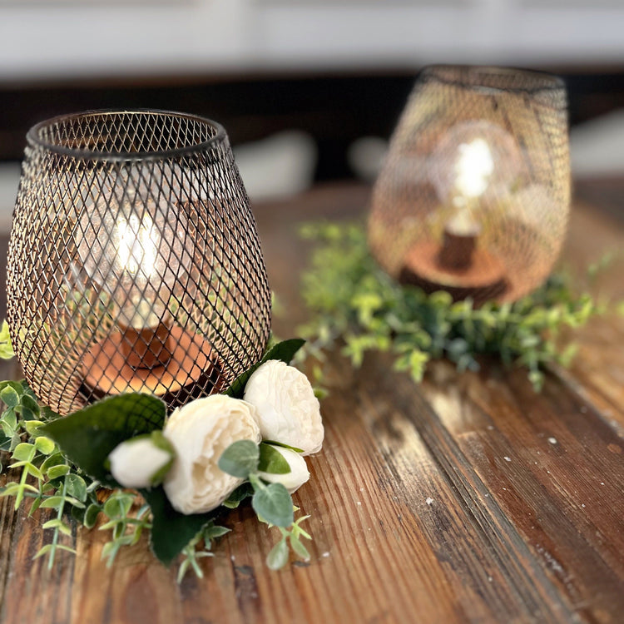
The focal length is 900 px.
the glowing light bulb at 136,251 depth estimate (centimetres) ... 59.2
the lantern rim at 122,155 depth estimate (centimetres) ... 54.6
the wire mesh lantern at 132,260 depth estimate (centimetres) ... 59.7
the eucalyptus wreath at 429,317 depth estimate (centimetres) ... 83.8
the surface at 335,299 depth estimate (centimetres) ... 90.1
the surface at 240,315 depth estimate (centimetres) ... 61.8
